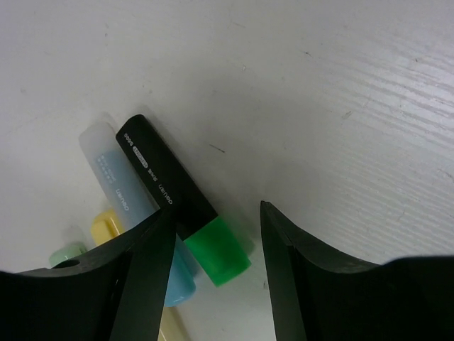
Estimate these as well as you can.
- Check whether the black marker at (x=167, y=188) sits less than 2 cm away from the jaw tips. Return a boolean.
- false
